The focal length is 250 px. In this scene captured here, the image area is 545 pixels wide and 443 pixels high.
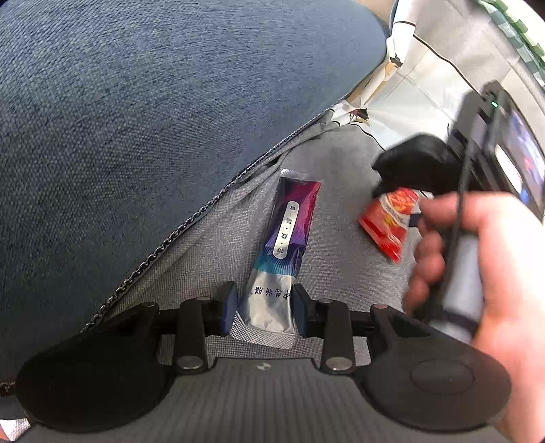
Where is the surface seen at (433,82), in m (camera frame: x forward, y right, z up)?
(0.346, 0.323, 0.280)

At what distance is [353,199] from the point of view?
278 mm

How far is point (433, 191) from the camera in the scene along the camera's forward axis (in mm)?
187

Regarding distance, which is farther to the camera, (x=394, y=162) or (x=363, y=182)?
(x=363, y=182)

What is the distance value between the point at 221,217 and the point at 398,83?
1.439 ft

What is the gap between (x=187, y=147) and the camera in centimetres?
9.2

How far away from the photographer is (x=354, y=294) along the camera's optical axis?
0.736 ft

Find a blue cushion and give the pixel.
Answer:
(136, 119)

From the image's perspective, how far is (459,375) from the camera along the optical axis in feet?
0.141

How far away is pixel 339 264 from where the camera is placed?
0.762 ft

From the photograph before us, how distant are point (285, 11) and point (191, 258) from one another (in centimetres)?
16.8

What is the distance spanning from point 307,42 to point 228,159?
0.289 ft

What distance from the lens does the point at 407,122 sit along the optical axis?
39.6 cm

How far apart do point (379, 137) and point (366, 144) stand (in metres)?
0.061

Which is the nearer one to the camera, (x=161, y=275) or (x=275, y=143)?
(x=161, y=275)

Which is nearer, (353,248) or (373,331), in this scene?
(373,331)

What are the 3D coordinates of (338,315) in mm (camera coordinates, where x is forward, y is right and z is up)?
(89, 27, -33)

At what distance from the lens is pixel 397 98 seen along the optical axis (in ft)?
1.290

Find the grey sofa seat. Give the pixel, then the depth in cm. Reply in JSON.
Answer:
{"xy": [341, 273], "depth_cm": 22.9}
